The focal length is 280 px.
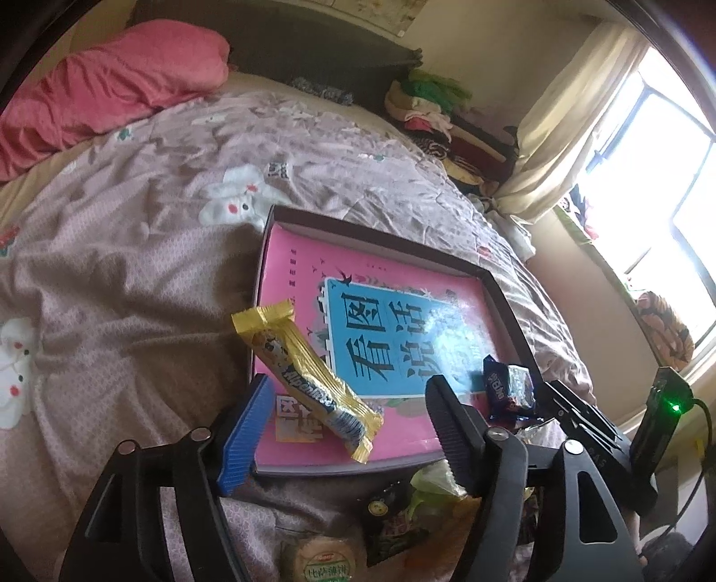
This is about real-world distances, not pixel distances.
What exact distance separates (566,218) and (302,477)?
204.0 cm

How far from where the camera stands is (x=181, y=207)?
217 millimetres

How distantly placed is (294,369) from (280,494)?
70mm

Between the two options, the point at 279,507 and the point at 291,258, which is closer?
the point at 279,507

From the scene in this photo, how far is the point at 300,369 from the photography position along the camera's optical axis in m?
0.146

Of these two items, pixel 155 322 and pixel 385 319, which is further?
pixel 385 319

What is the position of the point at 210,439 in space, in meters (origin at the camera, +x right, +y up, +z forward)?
(-0.041, -0.039, 0.066)

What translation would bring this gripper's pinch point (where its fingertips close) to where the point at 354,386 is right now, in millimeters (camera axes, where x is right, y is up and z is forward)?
(2, -24, 67)

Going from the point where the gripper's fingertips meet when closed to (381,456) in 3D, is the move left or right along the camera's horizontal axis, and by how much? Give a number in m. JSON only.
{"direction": "right", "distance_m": 0.020}

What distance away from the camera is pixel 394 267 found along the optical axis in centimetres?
30.9

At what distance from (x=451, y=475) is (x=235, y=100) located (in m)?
0.846

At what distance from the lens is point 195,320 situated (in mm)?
160

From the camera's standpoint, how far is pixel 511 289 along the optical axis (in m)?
0.436

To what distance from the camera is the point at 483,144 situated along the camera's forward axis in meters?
1.471

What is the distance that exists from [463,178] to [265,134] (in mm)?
1501

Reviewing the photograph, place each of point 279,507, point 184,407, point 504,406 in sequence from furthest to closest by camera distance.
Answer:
point 504,406 > point 184,407 > point 279,507

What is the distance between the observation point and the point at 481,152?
1496mm

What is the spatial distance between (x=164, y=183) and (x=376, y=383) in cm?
29.9

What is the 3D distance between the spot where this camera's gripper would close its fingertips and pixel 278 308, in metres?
0.062

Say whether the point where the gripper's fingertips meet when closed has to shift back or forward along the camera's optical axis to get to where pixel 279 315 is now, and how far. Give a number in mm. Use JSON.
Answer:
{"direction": "forward", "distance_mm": 24}

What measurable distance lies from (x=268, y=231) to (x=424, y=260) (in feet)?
0.625

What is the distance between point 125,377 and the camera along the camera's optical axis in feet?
0.410

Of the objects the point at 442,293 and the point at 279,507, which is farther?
the point at 442,293

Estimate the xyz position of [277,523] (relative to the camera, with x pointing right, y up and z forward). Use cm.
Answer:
(-3.8, -11.1, 10.6)

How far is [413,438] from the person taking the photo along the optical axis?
7.39 inches

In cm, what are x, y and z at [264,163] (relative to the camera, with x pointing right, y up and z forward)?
(-12.5, 20.3, 34.1)

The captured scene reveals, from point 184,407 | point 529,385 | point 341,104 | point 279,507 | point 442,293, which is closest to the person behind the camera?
point 279,507
